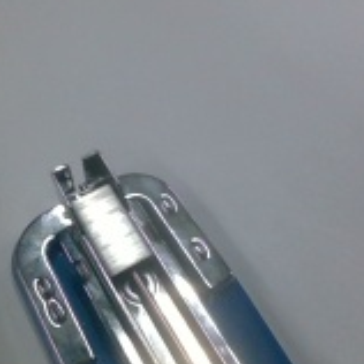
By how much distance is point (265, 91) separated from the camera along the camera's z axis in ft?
0.66

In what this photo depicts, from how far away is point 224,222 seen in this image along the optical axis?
0.17 m

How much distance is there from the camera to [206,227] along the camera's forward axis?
0.17 metres

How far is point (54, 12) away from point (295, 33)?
0.11 m

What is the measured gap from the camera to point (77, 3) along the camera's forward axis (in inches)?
8.93

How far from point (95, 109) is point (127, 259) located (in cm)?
8.6

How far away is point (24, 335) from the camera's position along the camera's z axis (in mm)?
148

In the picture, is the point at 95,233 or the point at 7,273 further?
the point at 7,273

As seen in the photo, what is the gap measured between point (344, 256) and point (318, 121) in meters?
0.06

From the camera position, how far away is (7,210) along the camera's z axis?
170 mm

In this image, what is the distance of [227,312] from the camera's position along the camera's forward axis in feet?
0.46

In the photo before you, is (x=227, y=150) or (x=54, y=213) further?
(x=227, y=150)

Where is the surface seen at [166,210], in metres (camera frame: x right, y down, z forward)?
(-0.005, 0.009, 0.152)

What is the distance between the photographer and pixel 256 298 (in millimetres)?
158

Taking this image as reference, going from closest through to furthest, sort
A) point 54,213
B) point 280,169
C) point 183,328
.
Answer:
point 183,328
point 54,213
point 280,169

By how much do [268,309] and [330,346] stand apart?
0.02 metres

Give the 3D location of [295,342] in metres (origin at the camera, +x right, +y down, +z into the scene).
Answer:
(0.033, 0.046, 0.151)

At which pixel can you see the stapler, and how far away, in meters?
[150, 303], 0.125 meters
